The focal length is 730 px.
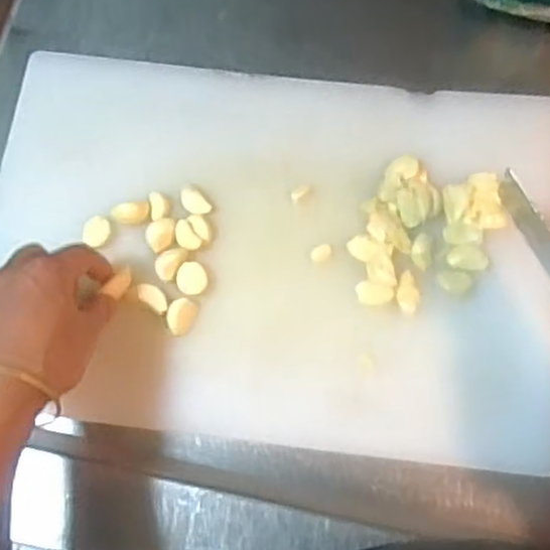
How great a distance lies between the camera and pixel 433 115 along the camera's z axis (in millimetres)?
598

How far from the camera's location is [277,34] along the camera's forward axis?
651 mm

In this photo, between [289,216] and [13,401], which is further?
[289,216]

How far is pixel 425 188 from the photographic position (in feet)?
1.890

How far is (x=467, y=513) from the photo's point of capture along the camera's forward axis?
1.731 ft

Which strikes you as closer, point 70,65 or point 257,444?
point 257,444

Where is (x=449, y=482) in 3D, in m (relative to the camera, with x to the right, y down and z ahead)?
(0.126, 0.149, 0.532)

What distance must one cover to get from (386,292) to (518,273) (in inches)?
4.02

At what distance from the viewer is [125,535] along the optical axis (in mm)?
587

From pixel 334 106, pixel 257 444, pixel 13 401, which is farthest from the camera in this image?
pixel 334 106

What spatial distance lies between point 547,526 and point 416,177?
0.275 m

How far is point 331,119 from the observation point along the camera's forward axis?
1.988 feet

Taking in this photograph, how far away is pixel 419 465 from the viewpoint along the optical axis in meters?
0.536

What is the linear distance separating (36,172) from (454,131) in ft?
1.138

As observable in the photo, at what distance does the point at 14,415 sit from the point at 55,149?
26.7 centimetres

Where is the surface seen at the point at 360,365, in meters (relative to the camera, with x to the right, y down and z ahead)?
(0.064, 0.068, 0.552)

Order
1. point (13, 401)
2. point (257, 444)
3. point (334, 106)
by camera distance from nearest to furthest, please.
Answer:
point (13, 401)
point (257, 444)
point (334, 106)

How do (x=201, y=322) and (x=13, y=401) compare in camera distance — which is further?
(x=201, y=322)

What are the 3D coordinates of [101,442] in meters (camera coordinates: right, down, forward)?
(-0.135, 0.130, 0.579)

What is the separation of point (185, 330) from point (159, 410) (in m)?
0.061

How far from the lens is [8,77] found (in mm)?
634

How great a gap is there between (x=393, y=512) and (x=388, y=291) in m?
0.160

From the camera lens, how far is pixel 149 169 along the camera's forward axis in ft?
2.000
